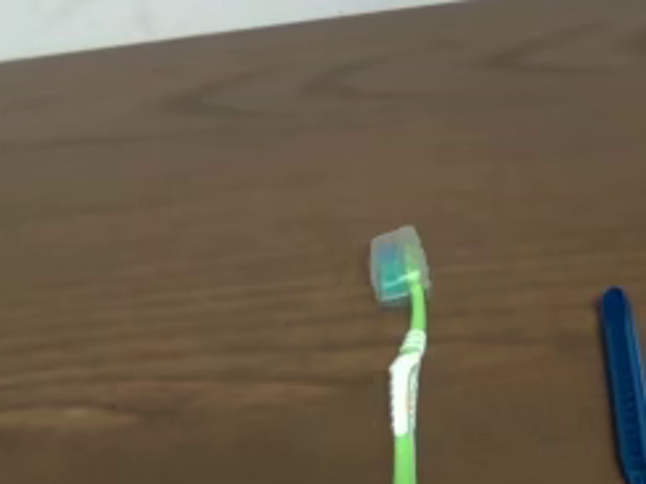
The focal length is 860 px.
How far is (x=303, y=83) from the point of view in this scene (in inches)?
21.03

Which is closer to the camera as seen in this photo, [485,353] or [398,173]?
[485,353]

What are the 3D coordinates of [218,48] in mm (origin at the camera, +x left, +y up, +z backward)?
(71, 133, -587)

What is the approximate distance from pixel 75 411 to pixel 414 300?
0.459 feet

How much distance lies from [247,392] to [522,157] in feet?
0.647

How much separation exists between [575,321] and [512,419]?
0.058 m

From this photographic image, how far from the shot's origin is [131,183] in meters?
0.465

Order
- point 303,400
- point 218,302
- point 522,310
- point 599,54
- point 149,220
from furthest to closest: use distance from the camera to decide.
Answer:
point 599,54
point 149,220
point 218,302
point 522,310
point 303,400

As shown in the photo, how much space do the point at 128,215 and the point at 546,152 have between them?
0.218m

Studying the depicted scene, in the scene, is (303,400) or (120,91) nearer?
(303,400)

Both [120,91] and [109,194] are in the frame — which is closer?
[109,194]

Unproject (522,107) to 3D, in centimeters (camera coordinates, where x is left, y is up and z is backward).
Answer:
(-11.4, 7.7, -48.1)

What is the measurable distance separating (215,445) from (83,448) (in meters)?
0.049

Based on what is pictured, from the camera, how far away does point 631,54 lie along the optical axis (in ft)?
1.703

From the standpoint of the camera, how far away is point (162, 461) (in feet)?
1.041

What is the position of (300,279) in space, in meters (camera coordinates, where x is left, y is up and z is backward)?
(0.009, -0.016, -0.386)

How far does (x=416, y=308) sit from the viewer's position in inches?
14.09

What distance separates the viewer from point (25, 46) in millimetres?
606

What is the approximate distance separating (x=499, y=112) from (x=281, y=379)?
0.727ft

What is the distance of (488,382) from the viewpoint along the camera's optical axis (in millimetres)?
326

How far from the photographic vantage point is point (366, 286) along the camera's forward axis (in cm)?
37.7

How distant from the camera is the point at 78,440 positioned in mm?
329

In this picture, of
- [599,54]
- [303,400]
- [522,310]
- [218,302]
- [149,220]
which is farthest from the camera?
[599,54]
